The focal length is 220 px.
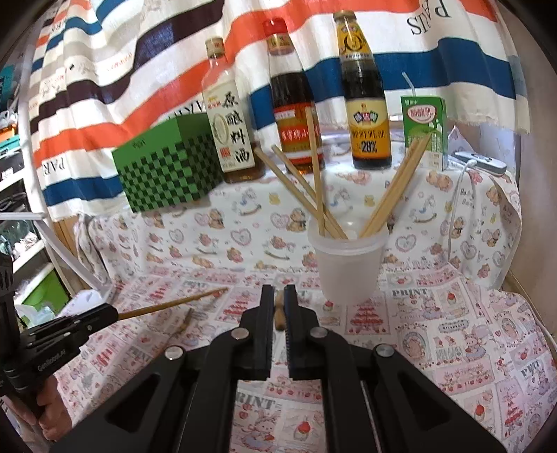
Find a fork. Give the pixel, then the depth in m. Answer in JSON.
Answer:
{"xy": [183, 325], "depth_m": 0.265}

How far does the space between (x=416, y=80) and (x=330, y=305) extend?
36.4cm

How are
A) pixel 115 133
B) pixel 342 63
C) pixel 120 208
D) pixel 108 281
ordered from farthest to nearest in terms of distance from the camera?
pixel 108 281
pixel 120 208
pixel 115 133
pixel 342 63

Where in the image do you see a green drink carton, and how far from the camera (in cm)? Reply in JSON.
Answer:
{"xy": [425, 128], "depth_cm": 22.6}

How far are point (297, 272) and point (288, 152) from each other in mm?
186

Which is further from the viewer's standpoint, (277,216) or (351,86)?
(277,216)

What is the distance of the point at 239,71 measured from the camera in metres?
0.268

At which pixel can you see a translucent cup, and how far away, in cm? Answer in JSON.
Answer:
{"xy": [348, 269], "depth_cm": 22.2}

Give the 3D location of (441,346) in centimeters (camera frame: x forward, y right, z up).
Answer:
(15.6, 17.9, -12.8)

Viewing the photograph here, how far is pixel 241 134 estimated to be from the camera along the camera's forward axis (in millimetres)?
295

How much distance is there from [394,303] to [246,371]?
0.789ft

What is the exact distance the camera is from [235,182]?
33.8 cm

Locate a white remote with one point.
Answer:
(480,163)

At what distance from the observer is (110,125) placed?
0.321 meters

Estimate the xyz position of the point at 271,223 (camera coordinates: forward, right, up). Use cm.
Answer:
(32.3, -1.0, 0.5)

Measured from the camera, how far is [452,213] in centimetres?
24.7

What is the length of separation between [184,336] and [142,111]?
0.411m

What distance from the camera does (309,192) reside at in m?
0.275

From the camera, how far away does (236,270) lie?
37.4 cm

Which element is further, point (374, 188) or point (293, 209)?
point (293, 209)

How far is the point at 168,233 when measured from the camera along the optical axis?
0.372m
